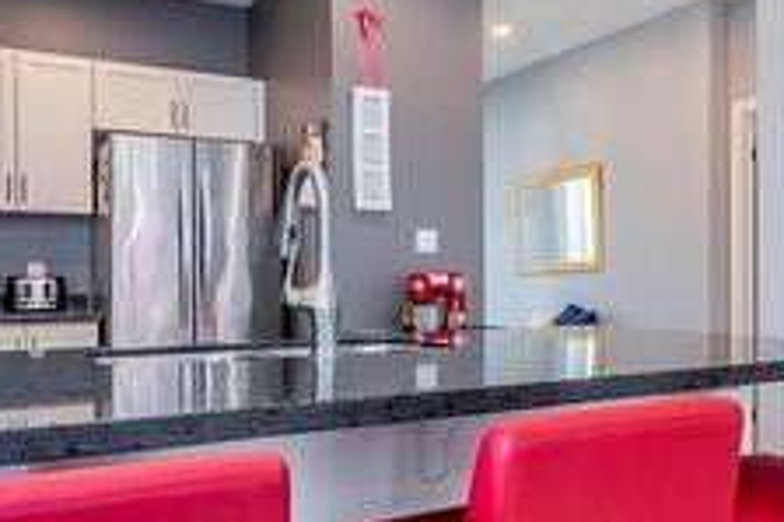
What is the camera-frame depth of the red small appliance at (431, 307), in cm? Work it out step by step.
Edge pixels: (435, 269), (435, 345)
Physical size parallel to the image plane ≈ 33.1 cm
Apparent size = 345 - 269 = 76 px
Focal length ≈ 800 px
Depth = focal length · physical size / apparent size = 800 · 33.1 / 76 = 348.4 cm
